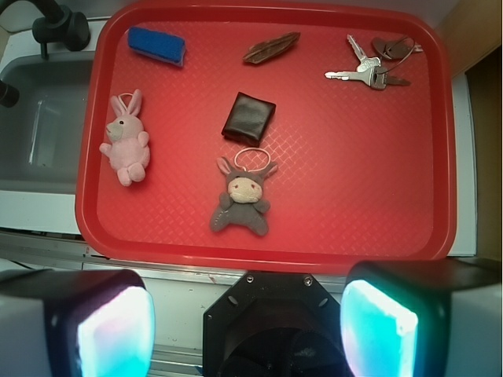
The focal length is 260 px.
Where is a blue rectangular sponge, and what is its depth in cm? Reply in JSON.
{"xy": [157, 45], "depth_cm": 29.5}
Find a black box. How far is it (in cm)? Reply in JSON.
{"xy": [248, 118], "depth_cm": 27.5}
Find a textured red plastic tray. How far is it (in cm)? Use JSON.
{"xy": [378, 211], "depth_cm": 28.2}
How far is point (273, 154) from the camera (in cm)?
29.1
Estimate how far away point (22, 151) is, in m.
0.308
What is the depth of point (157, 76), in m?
0.305
